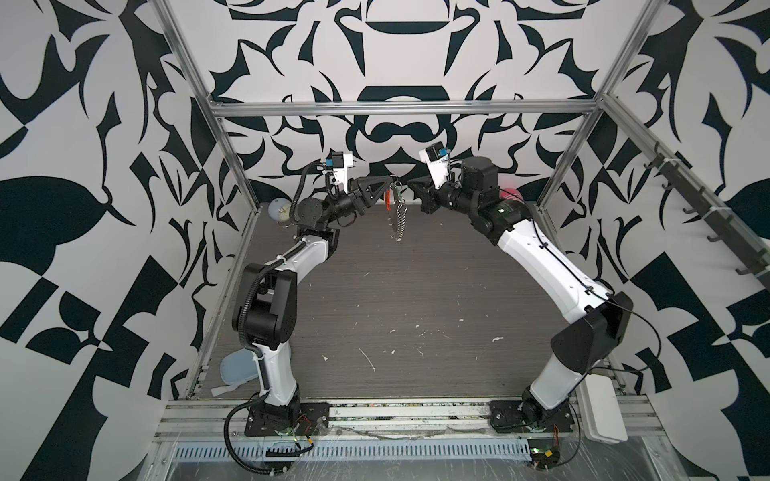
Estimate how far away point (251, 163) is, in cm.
113.9
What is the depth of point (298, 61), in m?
0.867
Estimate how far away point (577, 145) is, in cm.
105.2
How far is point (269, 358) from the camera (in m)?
0.558
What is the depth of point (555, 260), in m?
0.504
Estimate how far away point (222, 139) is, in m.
1.024
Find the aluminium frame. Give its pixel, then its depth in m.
(217, 110), 0.956 m
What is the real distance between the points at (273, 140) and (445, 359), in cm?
90.9
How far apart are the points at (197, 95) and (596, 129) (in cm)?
125.6
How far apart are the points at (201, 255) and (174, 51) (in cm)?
56.9
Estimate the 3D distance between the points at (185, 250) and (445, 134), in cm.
89.6
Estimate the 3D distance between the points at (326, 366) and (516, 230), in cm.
62.7
